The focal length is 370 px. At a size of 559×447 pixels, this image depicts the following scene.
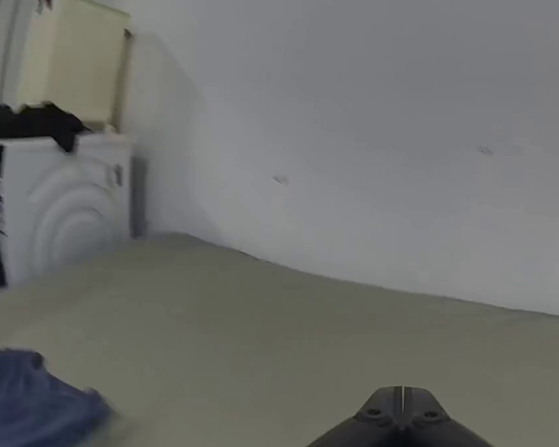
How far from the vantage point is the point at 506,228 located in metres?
0.98

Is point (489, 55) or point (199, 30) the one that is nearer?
point (489, 55)

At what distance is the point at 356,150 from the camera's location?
115.1 centimetres

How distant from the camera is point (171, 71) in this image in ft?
4.67

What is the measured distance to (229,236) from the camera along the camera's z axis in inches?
55.19

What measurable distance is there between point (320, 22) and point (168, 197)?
871mm

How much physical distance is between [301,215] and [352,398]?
2.482 feet

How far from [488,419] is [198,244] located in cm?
106.2

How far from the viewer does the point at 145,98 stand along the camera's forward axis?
1502 millimetres

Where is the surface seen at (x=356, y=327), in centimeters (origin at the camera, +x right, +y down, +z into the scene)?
(16.9, 23.9, 83.0)

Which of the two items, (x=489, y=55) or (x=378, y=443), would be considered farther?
(x=489, y=55)

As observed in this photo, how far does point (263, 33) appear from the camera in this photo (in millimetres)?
1233

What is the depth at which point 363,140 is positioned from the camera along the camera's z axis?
113.6 cm

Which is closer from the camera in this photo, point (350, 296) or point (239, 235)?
point (350, 296)

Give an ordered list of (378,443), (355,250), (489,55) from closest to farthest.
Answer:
1. (378,443)
2. (489,55)
3. (355,250)

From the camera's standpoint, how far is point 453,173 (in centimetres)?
102.8

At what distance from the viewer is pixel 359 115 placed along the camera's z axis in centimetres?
113.0

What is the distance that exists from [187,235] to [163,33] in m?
0.83

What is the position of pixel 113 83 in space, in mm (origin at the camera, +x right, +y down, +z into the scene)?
(-724, -558, 1438)

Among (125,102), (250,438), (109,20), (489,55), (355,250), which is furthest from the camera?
(125,102)

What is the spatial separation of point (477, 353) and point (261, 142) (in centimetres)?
95.4

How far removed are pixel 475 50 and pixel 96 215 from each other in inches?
53.75

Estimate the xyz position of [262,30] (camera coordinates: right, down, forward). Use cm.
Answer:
(-9.8, -67.1, 123.2)
